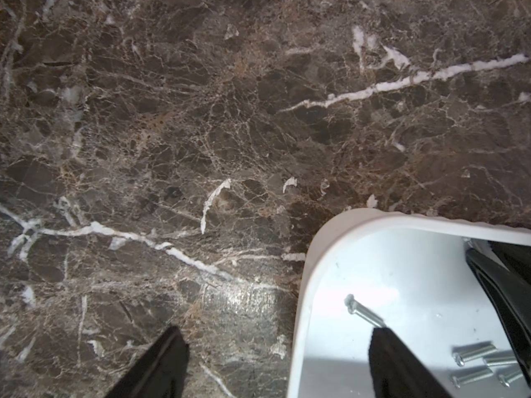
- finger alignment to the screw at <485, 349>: right 16.3 cm, then down 12.1 cm
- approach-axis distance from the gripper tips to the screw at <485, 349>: 7.9 cm
